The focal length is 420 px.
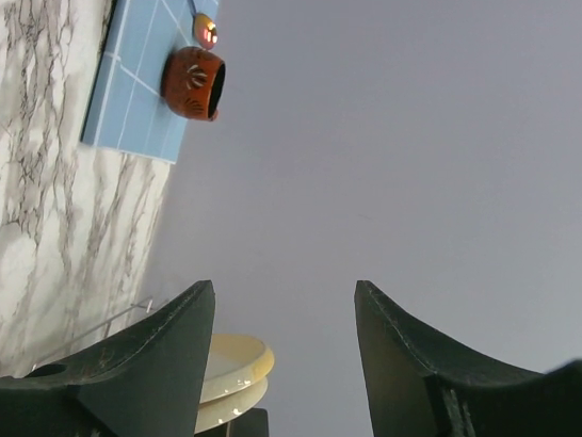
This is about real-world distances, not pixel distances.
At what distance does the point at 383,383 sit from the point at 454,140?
0.647 m

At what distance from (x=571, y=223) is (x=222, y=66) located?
60.4cm

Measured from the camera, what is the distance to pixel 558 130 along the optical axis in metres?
0.668

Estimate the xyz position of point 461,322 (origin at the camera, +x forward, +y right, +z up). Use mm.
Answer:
(694, 288, -176)

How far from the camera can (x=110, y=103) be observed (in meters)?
0.359

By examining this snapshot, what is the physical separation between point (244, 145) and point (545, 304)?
0.568m

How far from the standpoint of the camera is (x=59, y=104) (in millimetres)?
289

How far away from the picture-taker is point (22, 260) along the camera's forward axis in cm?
29.9

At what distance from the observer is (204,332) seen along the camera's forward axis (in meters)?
0.133

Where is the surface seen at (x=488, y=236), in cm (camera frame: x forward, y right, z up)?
(68.3, 32.8, -2.9)

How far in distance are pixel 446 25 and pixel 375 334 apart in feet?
2.260

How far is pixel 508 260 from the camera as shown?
2.247 feet

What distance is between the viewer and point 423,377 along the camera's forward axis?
0.214ft

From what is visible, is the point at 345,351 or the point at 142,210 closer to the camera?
the point at 142,210

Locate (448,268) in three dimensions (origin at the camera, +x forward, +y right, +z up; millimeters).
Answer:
(688, 262, -83)

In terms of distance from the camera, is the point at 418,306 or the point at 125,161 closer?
the point at 125,161

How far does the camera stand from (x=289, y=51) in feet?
2.194

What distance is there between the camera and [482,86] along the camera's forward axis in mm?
668

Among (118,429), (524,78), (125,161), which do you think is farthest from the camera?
(524,78)

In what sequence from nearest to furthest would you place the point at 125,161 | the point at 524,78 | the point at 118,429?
the point at 118,429
the point at 125,161
the point at 524,78

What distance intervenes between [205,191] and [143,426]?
2.018 feet

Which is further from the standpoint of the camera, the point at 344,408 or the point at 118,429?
the point at 344,408

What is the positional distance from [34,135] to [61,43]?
62mm
